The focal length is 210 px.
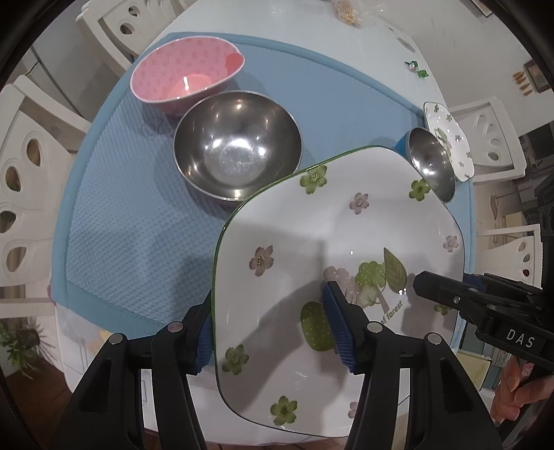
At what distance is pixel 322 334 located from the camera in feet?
0.42

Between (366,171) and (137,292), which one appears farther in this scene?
(137,292)

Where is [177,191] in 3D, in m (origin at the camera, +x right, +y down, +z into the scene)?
(-0.101, -0.041, 0.202)

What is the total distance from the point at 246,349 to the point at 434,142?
13.67 inches

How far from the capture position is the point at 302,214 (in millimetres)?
128

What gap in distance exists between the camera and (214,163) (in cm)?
20.3

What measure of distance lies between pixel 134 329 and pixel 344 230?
230 mm

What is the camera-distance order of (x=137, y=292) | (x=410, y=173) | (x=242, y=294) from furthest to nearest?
(x=137, y=292) > (x=410, y=173) > (x=242, y=294)

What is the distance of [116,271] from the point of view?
0.18 m

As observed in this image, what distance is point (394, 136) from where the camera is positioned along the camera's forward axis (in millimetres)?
268

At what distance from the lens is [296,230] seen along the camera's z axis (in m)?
0.13

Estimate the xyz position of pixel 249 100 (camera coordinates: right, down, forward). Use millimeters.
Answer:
(-26, -126, 177)

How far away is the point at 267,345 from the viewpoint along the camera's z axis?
120 mm

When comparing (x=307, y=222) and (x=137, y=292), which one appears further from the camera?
(x=137, y=292)

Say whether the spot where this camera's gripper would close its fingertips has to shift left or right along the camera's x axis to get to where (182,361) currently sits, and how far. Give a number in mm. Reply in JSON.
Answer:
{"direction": "left", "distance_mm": 35}

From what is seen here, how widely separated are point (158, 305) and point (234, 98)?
0.22 metres

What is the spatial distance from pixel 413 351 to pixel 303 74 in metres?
0.33

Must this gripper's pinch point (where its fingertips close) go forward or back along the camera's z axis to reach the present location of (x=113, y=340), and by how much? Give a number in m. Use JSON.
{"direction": "back", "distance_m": 0.069}

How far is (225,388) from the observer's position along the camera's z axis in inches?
3.54

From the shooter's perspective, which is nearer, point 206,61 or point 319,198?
point 319,198

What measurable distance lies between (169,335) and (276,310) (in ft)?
0.23

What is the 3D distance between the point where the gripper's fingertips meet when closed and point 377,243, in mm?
84

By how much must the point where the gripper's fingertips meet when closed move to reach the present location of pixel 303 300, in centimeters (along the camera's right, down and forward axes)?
(1.8, 1.0, 0.2)

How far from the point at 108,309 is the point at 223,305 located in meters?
0.18

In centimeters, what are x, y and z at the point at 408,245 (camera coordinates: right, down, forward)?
(10.8, 1.2, 14.9)

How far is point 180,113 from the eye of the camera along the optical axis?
0.18 m

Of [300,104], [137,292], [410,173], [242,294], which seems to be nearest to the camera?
[242,294]
